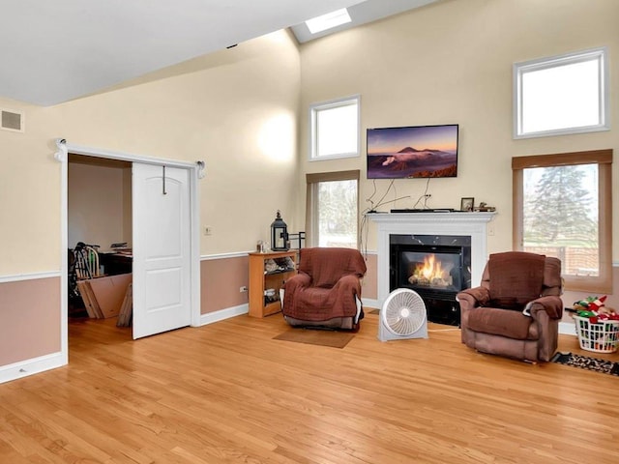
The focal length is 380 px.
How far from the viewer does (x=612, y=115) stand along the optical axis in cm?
416

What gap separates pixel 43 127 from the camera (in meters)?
3.35

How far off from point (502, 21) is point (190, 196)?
4.49 meters

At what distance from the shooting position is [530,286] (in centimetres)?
392

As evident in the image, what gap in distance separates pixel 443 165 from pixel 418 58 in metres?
1.61

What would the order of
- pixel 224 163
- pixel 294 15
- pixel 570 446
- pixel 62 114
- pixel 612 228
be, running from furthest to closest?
1. pixel 224 163
2. pixel 612 228
3. pixel 62 114
4. pixel 570 446
5. pixel 294 15

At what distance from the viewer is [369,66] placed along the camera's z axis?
19.1ft

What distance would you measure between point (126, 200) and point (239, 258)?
2.84m

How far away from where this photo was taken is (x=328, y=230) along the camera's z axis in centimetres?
628

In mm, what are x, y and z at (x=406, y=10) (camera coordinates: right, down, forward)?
(1385, -3162, 5457)

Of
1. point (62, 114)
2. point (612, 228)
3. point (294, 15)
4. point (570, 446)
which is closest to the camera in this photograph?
point (294, 15)

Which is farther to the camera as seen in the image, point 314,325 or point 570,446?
point 314,325

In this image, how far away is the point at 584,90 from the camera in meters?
4.38

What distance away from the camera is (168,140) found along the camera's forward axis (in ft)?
14.6

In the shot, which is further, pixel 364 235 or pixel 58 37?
pixel 364 235

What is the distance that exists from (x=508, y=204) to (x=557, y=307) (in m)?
1.65

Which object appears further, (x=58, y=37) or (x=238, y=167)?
(x=238, y=167)

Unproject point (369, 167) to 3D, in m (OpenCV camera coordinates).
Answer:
(0.90, -0.95, 5.68)

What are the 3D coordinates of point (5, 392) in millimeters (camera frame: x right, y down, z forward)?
(-2300, 1218, 2896)

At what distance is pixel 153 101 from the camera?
14.0ft

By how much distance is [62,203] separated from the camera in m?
3.49

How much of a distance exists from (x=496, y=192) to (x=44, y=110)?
16.2 ft

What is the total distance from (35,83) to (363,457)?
3.22m
